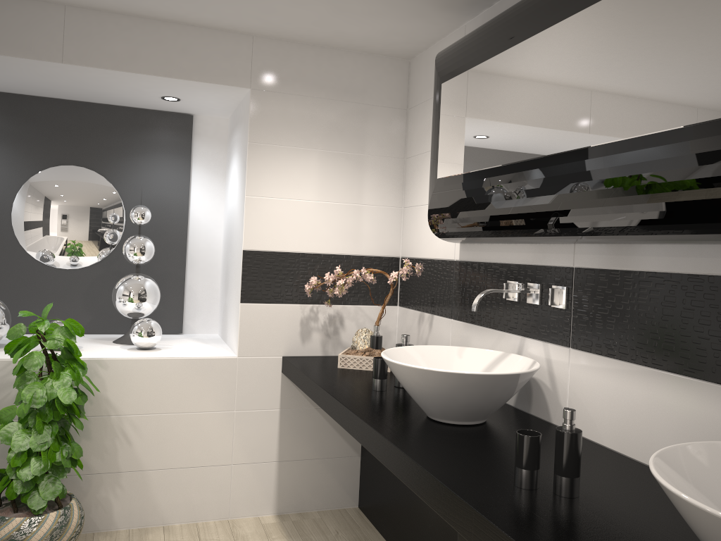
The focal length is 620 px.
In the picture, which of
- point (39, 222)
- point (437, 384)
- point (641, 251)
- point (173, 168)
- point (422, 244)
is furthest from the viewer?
point (173, 168)

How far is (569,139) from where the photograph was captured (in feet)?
5.87

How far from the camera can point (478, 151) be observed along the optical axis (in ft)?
7.45

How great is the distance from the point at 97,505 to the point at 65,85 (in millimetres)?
2181

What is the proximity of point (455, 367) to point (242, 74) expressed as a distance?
1.87 m

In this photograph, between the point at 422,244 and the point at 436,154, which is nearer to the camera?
the point at 436,154

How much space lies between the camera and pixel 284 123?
3.32 m

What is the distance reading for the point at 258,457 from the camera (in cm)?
329

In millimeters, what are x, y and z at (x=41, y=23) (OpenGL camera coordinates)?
(-1496, 1060, -2924)

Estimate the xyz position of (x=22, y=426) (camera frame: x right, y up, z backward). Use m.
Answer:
(-1.43, -0.75, -2.64)

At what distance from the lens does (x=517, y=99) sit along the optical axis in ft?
6.71

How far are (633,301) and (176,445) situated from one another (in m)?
2.32

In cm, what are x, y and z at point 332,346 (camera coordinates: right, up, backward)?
(-15, -53, -342)

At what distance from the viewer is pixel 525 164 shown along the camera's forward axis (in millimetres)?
1995

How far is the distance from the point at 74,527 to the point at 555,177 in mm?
2420

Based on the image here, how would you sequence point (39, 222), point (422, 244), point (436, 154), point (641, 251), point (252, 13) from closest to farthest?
point (641, 251)
point (436, 154)
point (252, 13)
point (422, 244)
point (39, 222)

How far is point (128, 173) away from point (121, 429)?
1.57 meters

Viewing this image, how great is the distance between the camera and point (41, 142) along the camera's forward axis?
3664 millimetres

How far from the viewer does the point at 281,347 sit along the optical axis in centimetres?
333

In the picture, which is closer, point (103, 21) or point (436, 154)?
point (436, 154)

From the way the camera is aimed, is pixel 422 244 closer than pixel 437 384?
No

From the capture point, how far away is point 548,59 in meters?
1.90

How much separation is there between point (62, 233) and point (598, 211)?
10.1 ft
